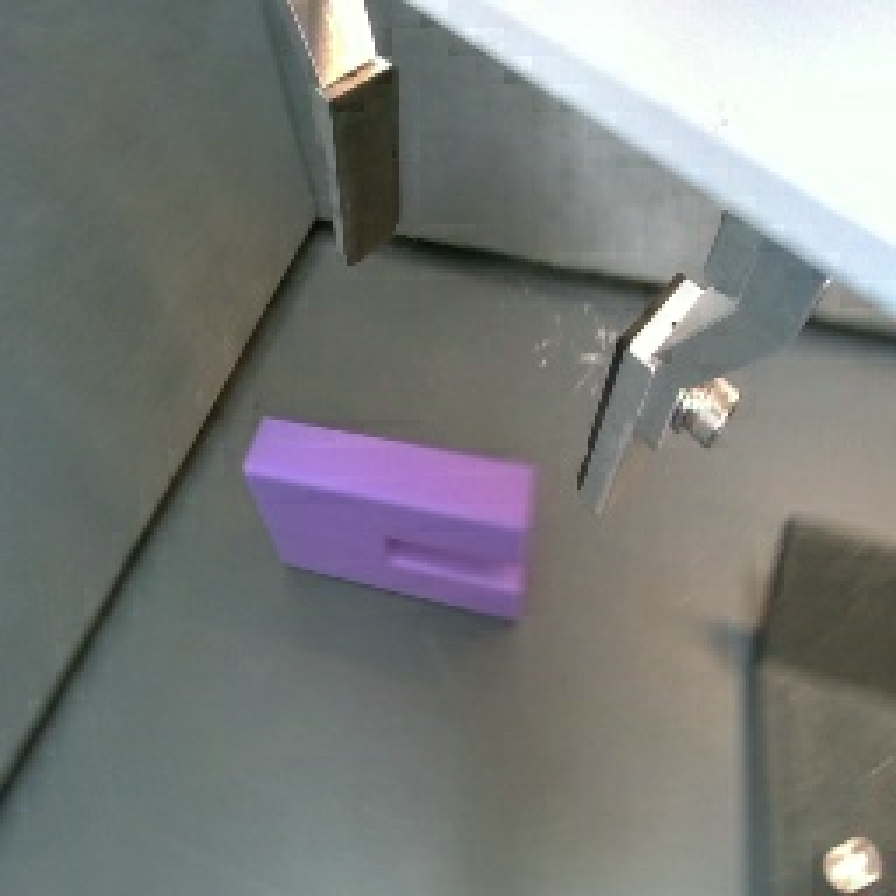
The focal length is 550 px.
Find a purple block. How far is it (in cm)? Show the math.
Location: (432, 523)
Opposite edges: (254, 494), (526, 543)
Apparent size = sqrt((526 - 254)^2 + (543 - 494)^2) = 276 px
Actual size: about 9.9 cm
Depth = focal length * actual size / apparent size = 550 * 9.9 / 276 = 19.7 cm
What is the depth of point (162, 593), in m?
0.231
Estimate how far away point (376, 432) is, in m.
0.265
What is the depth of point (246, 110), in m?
0.312
